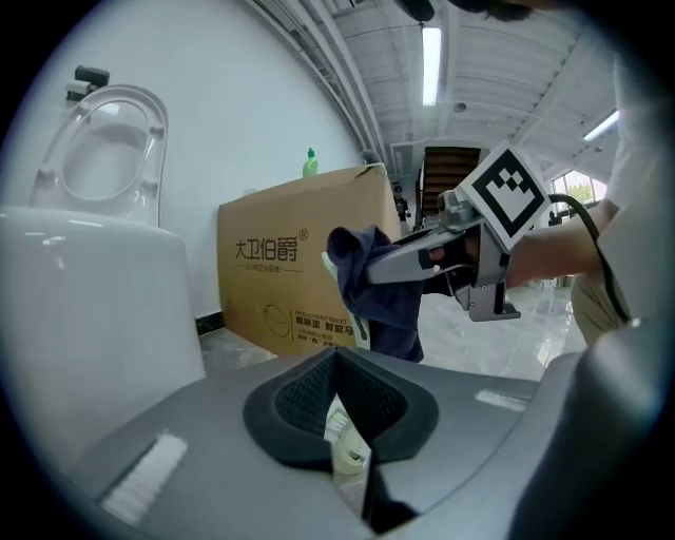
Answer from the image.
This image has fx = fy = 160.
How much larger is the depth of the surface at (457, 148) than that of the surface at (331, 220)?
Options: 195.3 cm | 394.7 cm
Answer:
195.3 cm
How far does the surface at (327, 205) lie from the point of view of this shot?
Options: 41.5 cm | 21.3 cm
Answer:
41.5 cm
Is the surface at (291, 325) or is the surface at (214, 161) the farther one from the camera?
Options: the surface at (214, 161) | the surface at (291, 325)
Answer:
the surface at (214, 161)
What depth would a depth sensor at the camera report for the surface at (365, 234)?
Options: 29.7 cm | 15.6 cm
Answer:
15.6 cm
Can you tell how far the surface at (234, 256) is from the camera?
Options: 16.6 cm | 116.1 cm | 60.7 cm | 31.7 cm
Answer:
60.7 cm
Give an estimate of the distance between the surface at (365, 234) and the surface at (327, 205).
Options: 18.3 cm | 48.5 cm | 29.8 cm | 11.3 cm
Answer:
29.8 cm
